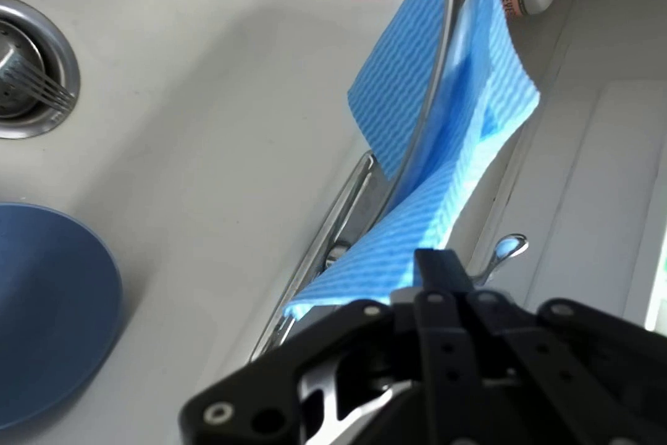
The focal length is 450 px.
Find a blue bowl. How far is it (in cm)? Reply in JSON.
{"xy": [31, 309], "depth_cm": 39.0}
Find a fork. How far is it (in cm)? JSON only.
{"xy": [27, 76], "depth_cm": 38.7}
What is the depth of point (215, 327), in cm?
40.0
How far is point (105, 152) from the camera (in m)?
0.44
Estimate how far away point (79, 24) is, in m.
0.41
